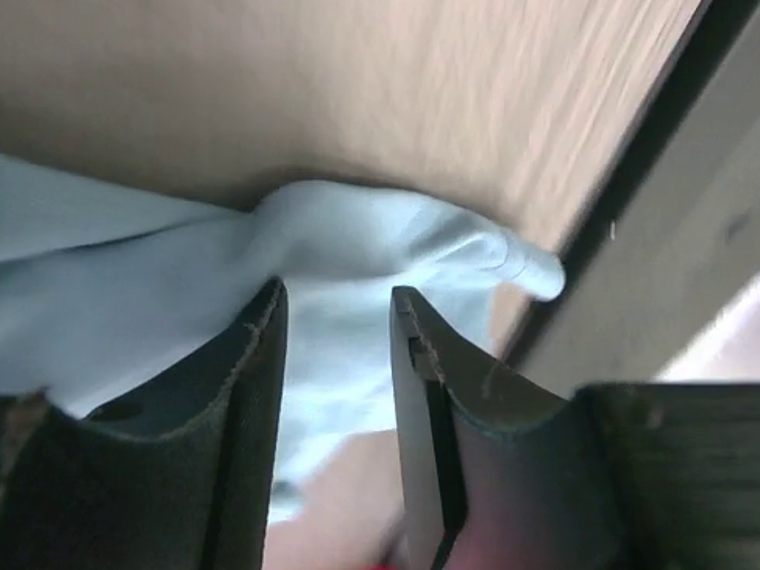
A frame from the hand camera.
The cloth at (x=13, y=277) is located 7 centimeters from the end effector's fingertips.
